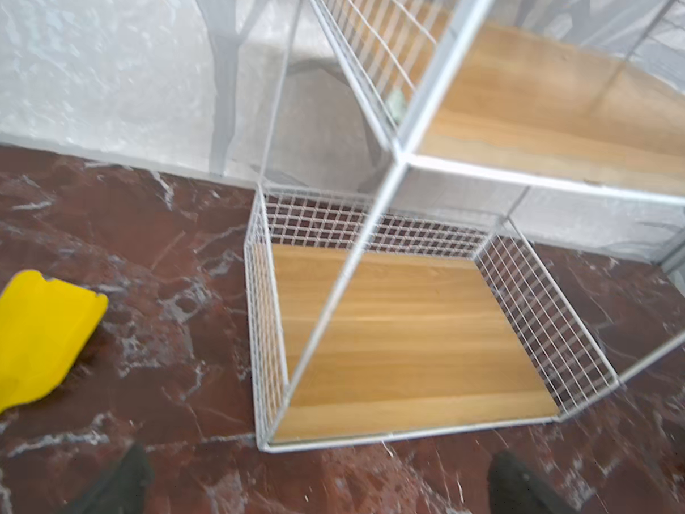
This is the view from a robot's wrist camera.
Operator: Between the spot at pixel (204, 166) and the yellow toy shovel at (33, 341), how far is it?
Robot: Approx. 285 mm.
Operator: Between the spot at pixel (250, 83) and the spot at pixel (128, 315), how far is it?
Robot: Approx. 271 mm.
Operator: Between the spot at pixel (53, 290) and the spot at pixel (222, 152), how far is it?
Robot: Approx. 259 mm.
Operator: Between the spot at pixel (274, 196) and the spot at pixel (374, 450), how far is it?
Robot: Approx. 299 mm.
Operator: Distance of the spot at pixel (222, 152) from the lens?
Robot: Approx. 479 mm.
Operator: Out of the spot at pixel (204, 166) and the yellow toy shovel at (33, 341), which is closer in?
Robot: The yellow toy shovel at (33, 341).
Operator: depth from camera for the spot at pixel (274, 196)
Robot: Approx. 482 mm.
